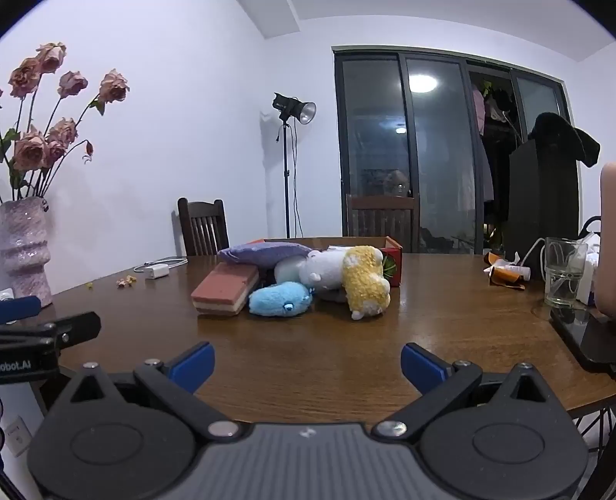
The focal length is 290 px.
- If a person looks straight into the lens, is the pink sponge block at (x=223, y=292) on their right side relative to the plush toy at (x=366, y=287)?
A) no
B) yes
- B
- Which way would a fan aimed from the pink sponge block at (x=223, y=292) at the plush toy push the air, left or right as seen by the camera?
A) left
B) right
- B
